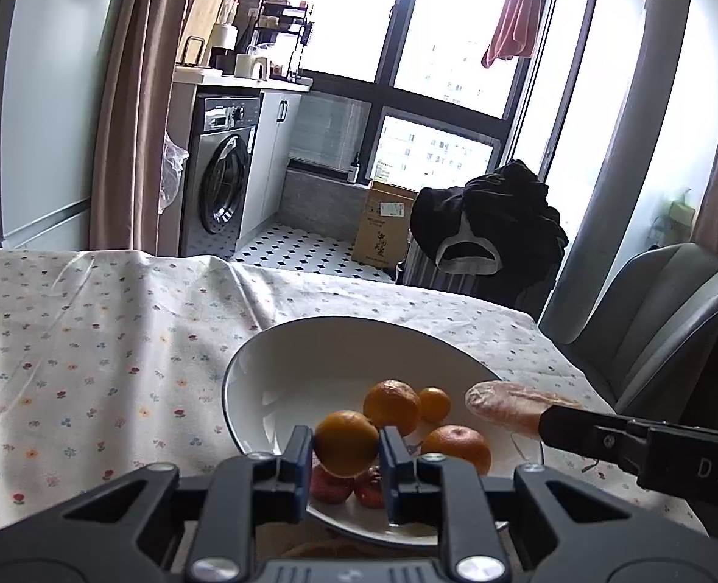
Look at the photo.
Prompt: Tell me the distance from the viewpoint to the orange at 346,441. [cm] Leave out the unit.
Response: 14.0

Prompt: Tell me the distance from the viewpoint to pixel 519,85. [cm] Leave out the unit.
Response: 236.7

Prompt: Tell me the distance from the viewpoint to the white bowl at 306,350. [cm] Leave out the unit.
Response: 32.0

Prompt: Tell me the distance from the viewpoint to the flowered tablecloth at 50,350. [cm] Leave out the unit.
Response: 27.8

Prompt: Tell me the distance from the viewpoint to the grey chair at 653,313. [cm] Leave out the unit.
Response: 98.3

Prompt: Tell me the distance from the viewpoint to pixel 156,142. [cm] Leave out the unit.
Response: 111.7

